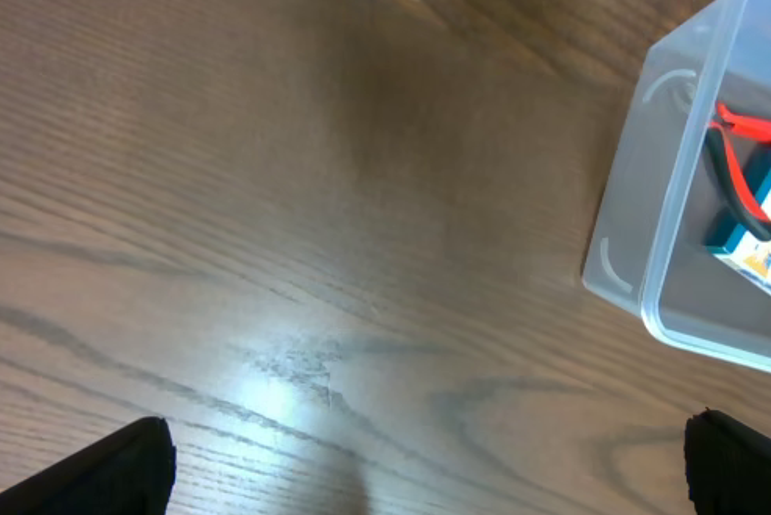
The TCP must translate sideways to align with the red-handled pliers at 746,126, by 19 cm to the right.
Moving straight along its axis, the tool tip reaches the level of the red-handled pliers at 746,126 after 26 cm.
